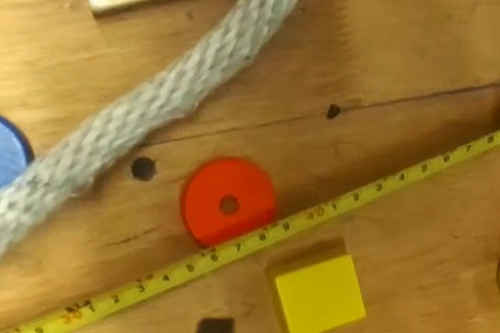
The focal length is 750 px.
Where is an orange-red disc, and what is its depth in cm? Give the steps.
Position in the image: (228, 195)
Edge pixels: (182, 215), (270, 180)
Size in the image = sqrt((270 - 182)^2 + (215 - 180)^2) = 95 px
Actual size: about 3.6 cm
Depth = focal length * actual size / size in the image = 750 * 3.6 / 95 = 28.4 cm
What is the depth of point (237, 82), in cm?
28.7
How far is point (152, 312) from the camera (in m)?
0.30
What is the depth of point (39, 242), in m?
0.28
